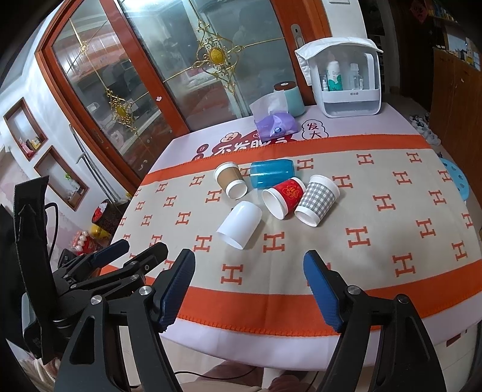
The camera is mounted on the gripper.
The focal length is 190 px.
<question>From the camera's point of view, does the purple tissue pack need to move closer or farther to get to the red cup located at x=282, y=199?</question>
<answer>Closer</answer>
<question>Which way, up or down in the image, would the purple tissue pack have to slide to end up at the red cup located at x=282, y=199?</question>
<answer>Down</answer>
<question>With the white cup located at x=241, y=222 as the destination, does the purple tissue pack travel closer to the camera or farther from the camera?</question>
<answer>Closer</answer>
